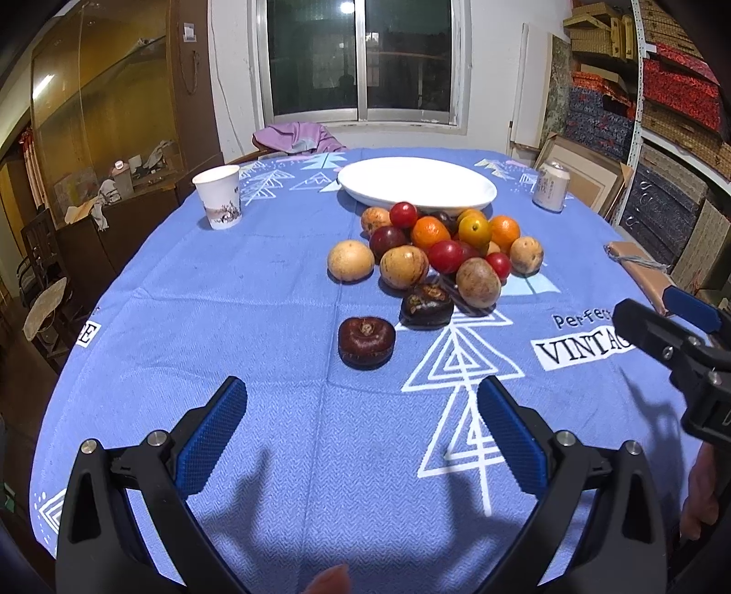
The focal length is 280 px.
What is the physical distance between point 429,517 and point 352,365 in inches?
4.69

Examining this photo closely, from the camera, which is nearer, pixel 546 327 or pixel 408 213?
pixel 546 327

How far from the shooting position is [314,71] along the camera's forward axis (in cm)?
116.3

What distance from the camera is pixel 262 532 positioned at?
110 millimetres

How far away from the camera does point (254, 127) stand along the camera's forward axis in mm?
1232

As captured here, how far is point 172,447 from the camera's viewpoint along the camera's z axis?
0.060 metres

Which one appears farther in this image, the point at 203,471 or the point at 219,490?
the point at 219,490

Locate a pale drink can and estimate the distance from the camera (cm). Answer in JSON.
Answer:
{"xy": [552, 186], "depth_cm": 39.5}

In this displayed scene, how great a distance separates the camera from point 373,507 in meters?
0.126

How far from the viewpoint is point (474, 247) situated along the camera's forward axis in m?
0.271

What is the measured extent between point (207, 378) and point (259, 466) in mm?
83

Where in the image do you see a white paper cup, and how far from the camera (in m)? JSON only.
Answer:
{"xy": [219, 197], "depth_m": 0.342}

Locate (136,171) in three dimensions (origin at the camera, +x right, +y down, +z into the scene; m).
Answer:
(-1.271, -0.733, 1.081)

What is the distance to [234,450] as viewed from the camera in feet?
0.486

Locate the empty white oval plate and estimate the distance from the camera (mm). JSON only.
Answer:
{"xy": [417, 185], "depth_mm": 462}

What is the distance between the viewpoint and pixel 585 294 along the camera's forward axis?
25.3 cm

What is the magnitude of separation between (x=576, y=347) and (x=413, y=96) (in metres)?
1.632

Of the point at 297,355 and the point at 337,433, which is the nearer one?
the point at 337,433

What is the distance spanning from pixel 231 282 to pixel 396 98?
61.14 inches

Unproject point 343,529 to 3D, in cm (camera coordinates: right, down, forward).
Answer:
(-1.0, 12.4, 11.6)

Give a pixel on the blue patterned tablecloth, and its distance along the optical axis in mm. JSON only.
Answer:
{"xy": [192, 293], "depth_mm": 263}
